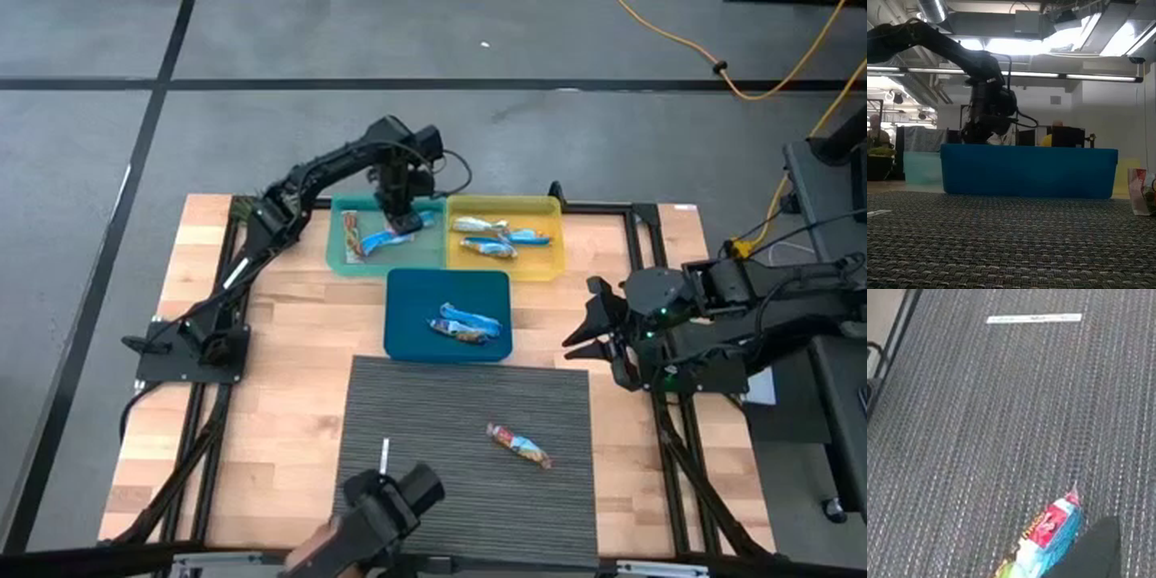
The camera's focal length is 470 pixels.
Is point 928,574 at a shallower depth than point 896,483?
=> yes
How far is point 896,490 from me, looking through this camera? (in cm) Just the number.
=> 44.0
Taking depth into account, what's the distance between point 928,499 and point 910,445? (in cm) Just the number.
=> 6.2
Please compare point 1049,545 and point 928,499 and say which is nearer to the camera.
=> point 1049,545
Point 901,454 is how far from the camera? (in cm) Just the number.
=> 46.0
